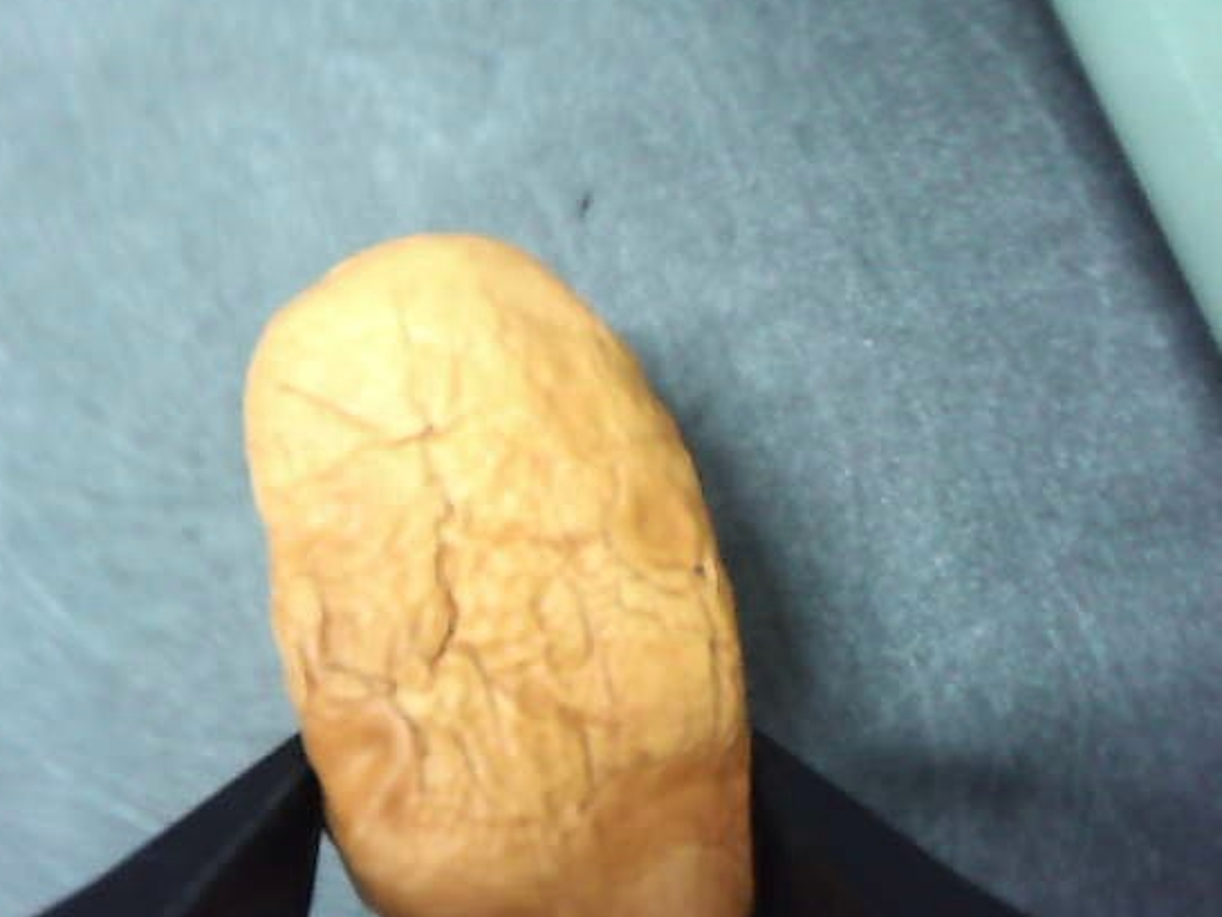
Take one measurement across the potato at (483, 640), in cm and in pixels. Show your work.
Actual span ≈ 4.7 cm
Edge pixels: (293, 697), (723, 570)
Span in pixels = √((723 − 293)² + (697 − 570)²) = 448 px
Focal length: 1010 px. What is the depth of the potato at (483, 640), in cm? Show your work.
Depth = focal length × actual span / span in pixels = 1010 × 4.7 / 448 = 10.6 cm
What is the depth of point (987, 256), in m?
0.154
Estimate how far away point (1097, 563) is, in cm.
14.5
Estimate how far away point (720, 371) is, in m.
0.155
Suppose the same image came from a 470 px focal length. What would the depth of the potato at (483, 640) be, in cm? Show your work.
Depth = focal length × actual span / span in pixels = 470 × 4.7 / 448 = 4.9 cm
